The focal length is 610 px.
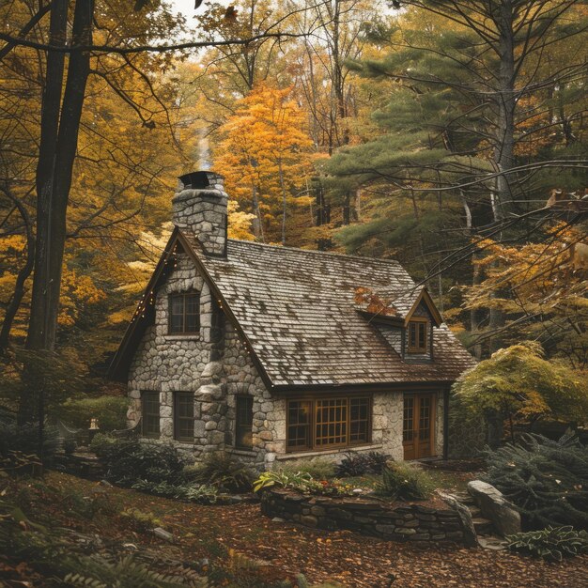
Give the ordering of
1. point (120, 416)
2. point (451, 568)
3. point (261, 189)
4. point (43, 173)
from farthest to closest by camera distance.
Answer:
point (261, 189), point (120, 416), point (43, 173), point (451, 568)

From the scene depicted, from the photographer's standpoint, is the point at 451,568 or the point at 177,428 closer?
the point at 451,568

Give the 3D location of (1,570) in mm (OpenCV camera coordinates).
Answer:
(-2168, 2050, 4523)

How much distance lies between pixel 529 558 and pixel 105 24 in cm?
1215

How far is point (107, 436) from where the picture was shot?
16.3m

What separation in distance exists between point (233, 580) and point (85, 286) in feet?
37.5

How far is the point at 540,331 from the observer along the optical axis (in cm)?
1598

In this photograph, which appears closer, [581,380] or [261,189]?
[581,380]

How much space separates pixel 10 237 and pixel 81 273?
6.84 m

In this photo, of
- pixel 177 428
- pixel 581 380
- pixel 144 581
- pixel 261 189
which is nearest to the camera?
pixel 144 581

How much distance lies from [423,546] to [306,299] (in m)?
8.11

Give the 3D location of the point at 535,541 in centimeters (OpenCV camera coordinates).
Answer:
(389, 398, 983)

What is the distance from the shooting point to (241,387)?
14.5 meters

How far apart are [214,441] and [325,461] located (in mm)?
3148

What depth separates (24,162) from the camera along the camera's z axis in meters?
15.0

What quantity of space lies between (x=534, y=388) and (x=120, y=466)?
981 centimetres

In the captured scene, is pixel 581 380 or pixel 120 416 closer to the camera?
pixel 581 380

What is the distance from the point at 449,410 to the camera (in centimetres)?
1784

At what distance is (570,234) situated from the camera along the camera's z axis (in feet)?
21.3

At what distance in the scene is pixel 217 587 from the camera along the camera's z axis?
5.81 metres

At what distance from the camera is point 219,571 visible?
6.32 metres

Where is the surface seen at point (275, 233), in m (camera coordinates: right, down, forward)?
(-0.91, -3.01, 30.33)

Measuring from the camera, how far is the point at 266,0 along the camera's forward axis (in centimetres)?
2556
